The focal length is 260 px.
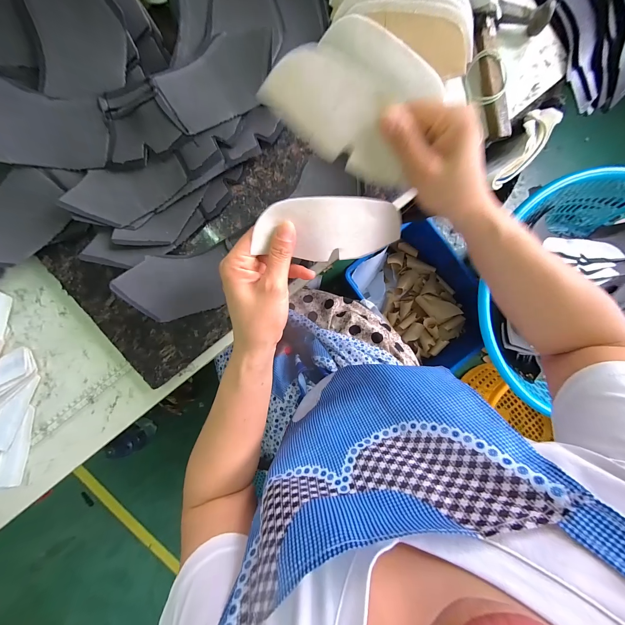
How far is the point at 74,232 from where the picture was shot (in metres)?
0.317

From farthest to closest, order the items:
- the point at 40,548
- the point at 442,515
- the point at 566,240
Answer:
the point at 40,548 > the point at 566,240 > the point at 442,515

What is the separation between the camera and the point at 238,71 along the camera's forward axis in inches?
11.45

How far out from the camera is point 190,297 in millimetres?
316

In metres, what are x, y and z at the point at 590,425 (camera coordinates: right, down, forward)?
(0.224, 0.091, 0.212)

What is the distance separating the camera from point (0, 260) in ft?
0.982

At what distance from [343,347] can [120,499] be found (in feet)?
4.457

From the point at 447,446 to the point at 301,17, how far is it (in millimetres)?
465

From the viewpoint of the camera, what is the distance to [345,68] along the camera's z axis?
0.209 metres

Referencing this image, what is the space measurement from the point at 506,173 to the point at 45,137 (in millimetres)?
550

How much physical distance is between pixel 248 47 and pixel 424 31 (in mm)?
200

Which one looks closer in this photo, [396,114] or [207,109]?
[396,114]

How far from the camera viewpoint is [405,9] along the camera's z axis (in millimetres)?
289

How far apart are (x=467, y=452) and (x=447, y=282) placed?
2.218 ft

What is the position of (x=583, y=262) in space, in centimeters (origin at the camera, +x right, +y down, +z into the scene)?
(62.2, -11.4, 60.5)

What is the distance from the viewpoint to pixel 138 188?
30.5 centimetres

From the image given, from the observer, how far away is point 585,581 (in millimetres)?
133

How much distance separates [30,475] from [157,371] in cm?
24.0

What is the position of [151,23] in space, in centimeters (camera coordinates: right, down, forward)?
(-17.7, -31.9, 29.1)

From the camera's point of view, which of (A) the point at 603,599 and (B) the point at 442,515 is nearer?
(A) the point at 603,599

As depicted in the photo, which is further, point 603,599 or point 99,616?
point 99,616

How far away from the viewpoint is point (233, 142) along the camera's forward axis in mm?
307

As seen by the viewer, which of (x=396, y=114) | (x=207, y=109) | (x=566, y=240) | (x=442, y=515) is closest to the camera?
(x=442, y=515)
